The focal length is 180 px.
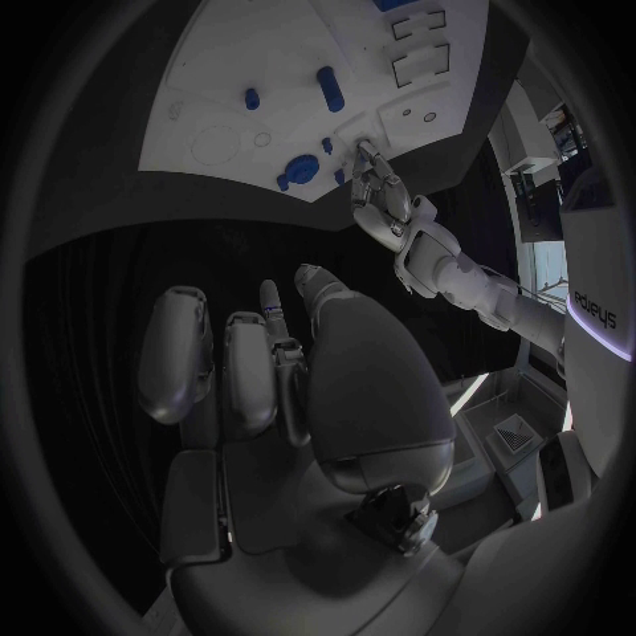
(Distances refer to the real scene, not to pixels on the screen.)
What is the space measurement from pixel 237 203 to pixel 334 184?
223mm

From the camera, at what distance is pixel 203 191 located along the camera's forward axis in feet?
0.774

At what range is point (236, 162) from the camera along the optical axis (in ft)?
0.683

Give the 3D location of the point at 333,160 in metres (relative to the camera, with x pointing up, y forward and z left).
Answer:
(0.235, 0.284, -0.037)

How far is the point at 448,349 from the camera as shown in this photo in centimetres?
100.1

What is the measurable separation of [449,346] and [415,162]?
3.449 feet

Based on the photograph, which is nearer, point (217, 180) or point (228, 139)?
point (228, 139)

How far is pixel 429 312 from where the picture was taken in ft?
3.169

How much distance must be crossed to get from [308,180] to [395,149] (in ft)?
0.599

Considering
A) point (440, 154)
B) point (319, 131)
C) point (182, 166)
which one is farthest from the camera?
point (440, 154)

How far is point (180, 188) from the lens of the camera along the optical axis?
0.663 feet

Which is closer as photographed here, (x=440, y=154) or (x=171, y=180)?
(x=171, y=180)

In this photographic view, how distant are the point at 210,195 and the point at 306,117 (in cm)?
19.7

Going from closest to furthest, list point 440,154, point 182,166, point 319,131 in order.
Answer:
point 182,166 < point 319,131 < point 440,154

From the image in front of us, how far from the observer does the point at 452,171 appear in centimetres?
38.2

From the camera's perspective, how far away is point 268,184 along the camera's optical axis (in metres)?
0.295

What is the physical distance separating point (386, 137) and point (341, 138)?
0.301 feet

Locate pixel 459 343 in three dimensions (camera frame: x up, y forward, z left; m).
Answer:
(-0.144, 0.967, -0.985)

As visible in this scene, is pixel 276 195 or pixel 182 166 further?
pixel 276 195

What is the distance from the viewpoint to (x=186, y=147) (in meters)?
0.141

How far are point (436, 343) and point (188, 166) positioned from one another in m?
1.330

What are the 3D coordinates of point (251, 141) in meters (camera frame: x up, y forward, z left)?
(0.186, 0.182, 0.083)

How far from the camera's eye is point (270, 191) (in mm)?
327
